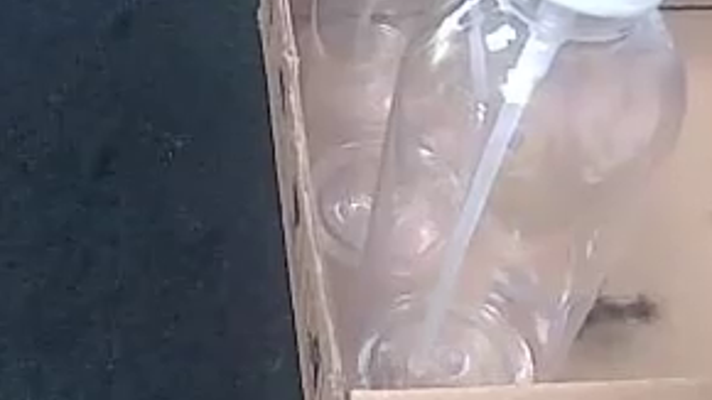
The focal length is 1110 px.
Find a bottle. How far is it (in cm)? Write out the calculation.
Location: (538, 99)
Edge pixels: (443, 17), (684, 82)
Size in pixels = √((684 − 443)² + (82 − 17)²) = 250 px
Physical size ≈ 3.5 cm
Distance from the camera = focal length × physical size ÷ size in pixels = 1110 × 3.5 ÷ 250 = 15.5 cm
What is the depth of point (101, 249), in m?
0.254
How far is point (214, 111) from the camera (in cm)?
27.8
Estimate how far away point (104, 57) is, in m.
0.288
